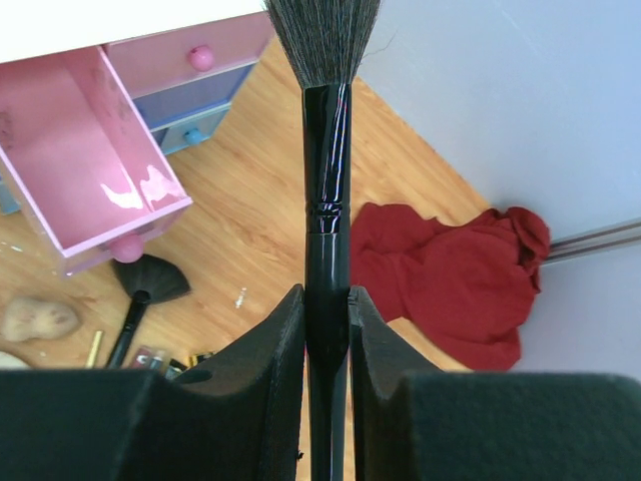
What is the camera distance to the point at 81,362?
0.419 metres

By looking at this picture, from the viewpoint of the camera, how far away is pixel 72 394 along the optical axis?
0.034 meters

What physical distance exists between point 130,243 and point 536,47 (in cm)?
53.7

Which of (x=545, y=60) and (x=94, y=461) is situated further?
(x=545, y=60)

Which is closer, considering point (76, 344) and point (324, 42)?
point (324, 42)

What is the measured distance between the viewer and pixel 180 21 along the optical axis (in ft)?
0.934

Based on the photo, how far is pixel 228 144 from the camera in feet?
1.801

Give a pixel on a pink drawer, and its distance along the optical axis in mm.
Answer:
(68, 150), 302 mm

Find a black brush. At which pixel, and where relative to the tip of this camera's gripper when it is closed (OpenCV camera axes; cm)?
(326, 150), offset (-0.2, -4.4, -2.6)

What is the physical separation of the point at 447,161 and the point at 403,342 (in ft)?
2.318

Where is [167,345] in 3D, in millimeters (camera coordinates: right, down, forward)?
(-158, 109, 459)

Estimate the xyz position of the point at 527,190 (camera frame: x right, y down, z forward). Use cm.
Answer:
(35.6, -8.5, 71.7)

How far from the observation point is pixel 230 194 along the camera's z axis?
535 millimetres

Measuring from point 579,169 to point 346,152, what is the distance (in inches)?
25.78

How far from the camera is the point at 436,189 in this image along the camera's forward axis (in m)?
0.720

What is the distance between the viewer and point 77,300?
0.430 m

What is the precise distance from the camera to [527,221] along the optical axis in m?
0.723

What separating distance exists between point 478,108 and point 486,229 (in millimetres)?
194

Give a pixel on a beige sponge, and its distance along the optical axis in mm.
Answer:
(37, 319), 382 mm

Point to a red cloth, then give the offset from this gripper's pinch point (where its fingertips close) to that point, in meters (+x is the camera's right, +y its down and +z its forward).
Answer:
(459,281), offset (0.216, 0.045, 0.519)

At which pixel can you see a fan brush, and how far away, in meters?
[142,279], 0.452 meters

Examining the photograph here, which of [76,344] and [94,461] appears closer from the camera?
[94,461]
